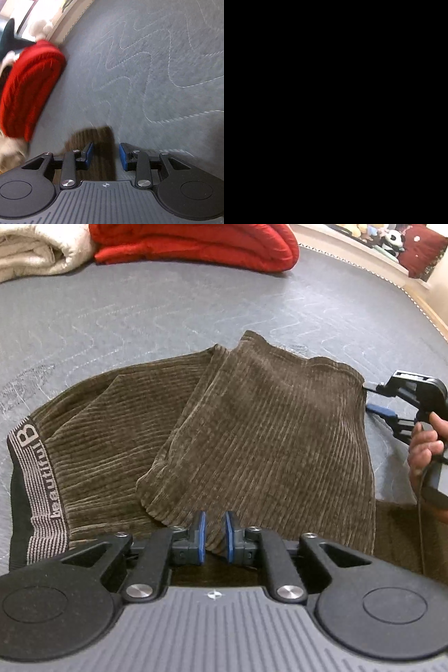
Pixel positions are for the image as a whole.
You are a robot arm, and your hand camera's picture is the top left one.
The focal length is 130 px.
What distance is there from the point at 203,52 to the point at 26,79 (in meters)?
0.634

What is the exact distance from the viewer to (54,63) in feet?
1.686

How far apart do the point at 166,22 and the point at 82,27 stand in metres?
0.584

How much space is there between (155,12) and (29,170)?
0.951 feet

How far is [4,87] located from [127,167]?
805 mm

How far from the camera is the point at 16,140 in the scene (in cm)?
64.7

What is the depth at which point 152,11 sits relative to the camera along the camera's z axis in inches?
7.41

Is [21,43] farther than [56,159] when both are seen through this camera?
Yes

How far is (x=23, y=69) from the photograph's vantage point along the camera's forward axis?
1.510 ft

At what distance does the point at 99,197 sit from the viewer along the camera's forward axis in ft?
0.156

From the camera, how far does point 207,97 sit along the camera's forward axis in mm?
93

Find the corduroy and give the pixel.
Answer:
(97, 146)

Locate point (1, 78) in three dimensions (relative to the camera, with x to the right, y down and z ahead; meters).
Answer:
(-0.641, -0.203, 0.517)

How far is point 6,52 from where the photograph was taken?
50.8cm

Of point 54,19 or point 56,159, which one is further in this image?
point 54,19

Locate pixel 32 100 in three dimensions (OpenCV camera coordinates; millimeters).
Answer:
(-417, -62, 583)

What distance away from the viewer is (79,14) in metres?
0.835

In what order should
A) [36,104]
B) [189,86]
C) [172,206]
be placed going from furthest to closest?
1. [36,104]
2. [189,86]
3. [172,206]
